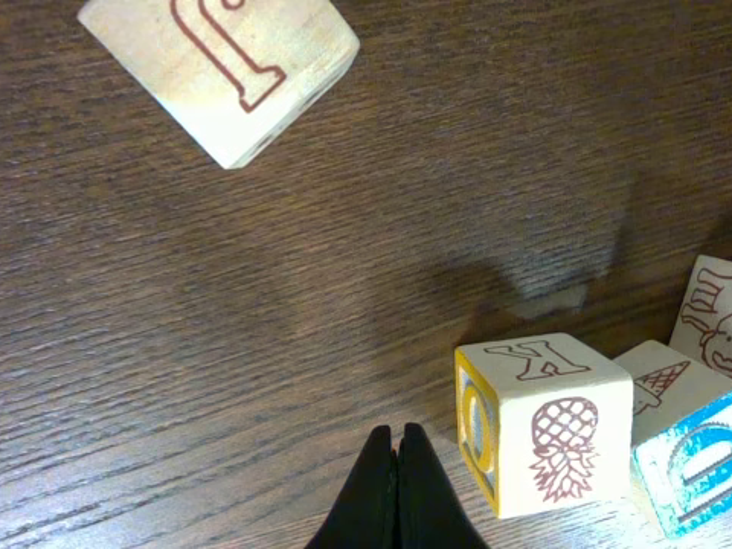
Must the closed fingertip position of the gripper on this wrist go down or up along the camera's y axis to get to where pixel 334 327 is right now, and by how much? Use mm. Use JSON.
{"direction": "up", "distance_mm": 21}

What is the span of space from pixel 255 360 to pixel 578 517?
4.20 inches

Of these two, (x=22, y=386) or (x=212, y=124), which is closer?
(x=212, y=124)

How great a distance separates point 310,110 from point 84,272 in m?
0.061

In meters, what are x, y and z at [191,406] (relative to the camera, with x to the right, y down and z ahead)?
(-0.042, 0.032, 0.122)

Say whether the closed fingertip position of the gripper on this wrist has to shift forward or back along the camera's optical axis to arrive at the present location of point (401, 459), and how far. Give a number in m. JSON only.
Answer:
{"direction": "back", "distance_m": 0.018}

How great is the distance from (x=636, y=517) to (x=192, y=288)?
0.146 meters

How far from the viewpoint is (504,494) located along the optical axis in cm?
10.2

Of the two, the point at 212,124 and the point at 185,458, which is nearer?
the point at 212,124

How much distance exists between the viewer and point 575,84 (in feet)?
0.378

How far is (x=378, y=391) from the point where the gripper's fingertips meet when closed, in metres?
0.032

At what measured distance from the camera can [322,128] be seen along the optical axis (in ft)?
0.365

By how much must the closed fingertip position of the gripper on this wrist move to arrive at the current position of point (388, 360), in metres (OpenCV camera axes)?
(0.000, -0.012, 0.030)

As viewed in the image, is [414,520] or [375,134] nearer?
[414,520]

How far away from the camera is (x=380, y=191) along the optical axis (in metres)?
0.116

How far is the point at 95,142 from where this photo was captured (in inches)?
4.21

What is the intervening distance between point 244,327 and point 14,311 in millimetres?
48

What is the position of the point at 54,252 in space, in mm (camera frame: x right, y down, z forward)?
(-67, -5, 111)

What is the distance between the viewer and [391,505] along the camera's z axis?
0.221 ft

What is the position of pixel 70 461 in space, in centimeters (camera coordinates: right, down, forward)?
(-6.9, 4.4, 12.1)

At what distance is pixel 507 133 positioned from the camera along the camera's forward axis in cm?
11.6

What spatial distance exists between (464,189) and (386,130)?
23 mm

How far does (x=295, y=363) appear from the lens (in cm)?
12.2

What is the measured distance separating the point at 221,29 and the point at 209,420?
0.087 meters

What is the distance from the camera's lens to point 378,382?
12.6cm
